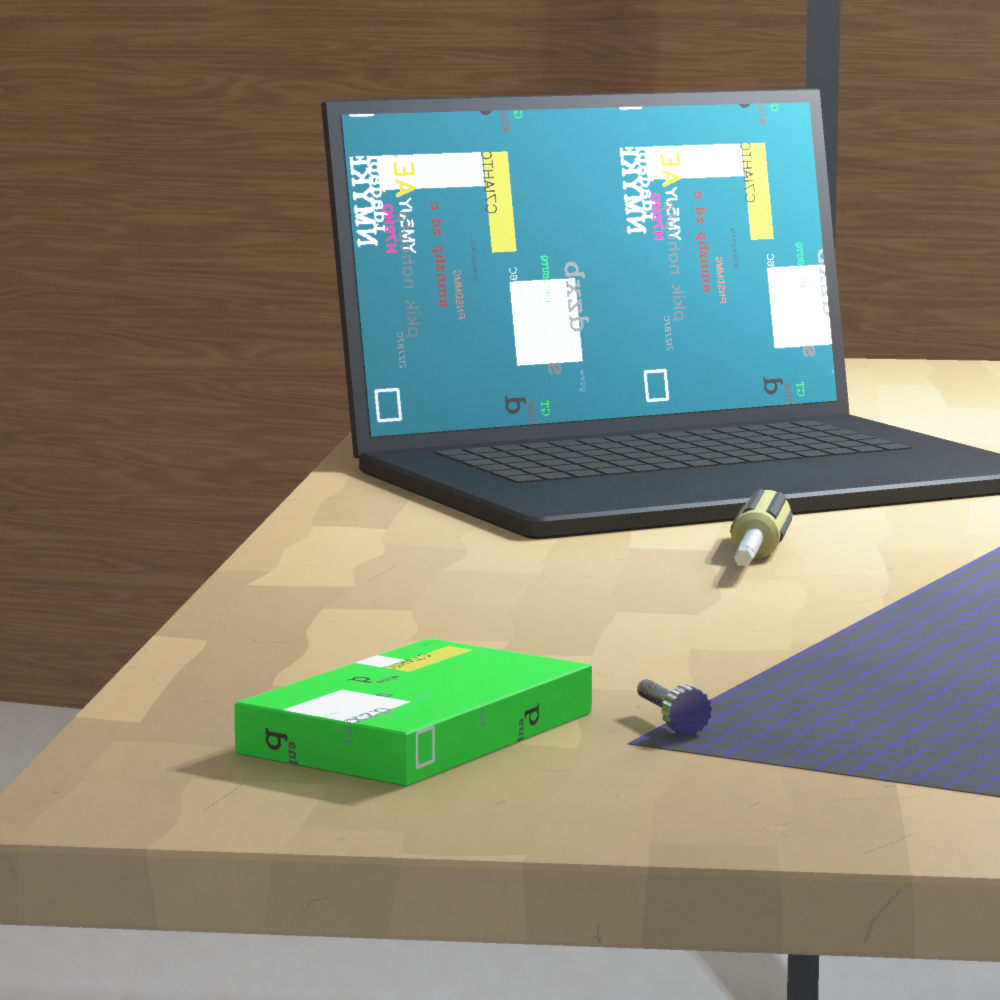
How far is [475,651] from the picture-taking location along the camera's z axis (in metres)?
1.239

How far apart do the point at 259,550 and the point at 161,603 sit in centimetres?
277.1

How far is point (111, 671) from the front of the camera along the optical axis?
170.78 inches

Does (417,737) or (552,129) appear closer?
(417,737)

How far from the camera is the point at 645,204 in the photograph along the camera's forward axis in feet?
6.100

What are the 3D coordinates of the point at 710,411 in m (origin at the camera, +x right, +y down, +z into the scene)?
(0.132, -0.055, 1.873)

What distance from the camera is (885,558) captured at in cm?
152.8

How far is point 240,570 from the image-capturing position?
1497mm

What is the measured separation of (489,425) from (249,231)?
2383mm

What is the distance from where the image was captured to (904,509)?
5.444ft

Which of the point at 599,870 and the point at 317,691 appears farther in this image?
the point at 317,691

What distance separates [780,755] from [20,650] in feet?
10.918

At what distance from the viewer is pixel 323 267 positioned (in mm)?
4114

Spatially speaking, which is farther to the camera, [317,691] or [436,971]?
[436,971]

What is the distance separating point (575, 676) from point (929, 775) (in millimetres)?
157

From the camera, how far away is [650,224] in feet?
6.103

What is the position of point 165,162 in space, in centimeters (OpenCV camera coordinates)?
(-46.7, -47.1, 416.7)
